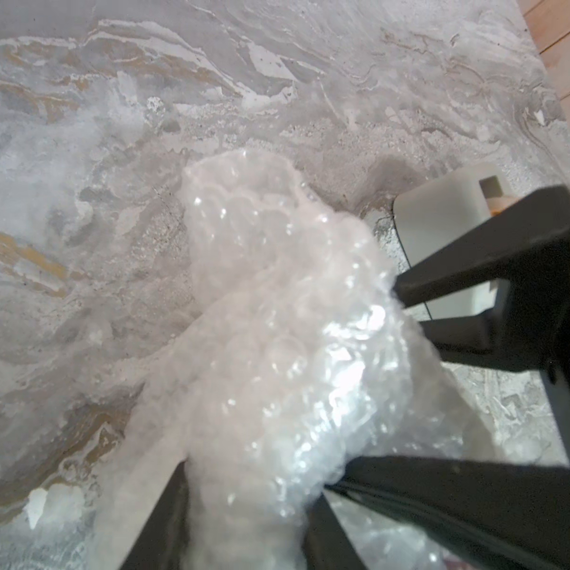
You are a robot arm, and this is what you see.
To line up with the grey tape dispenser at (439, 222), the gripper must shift right.
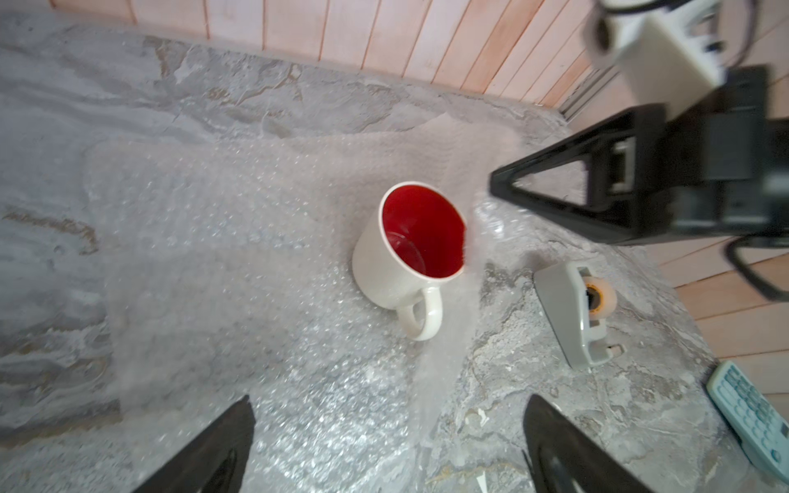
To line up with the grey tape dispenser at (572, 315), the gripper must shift right.
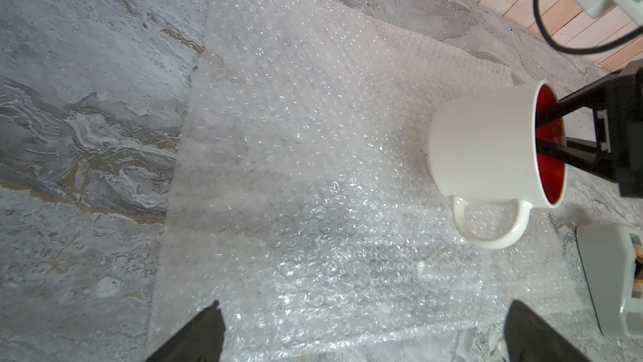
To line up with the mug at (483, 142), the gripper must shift right.
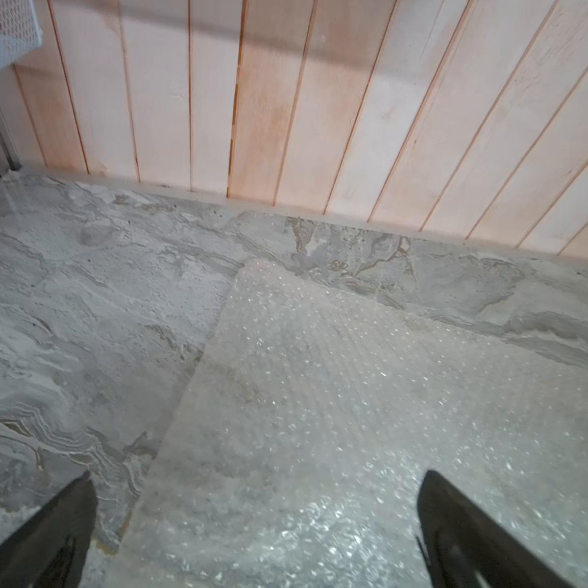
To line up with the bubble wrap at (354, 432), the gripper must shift right.
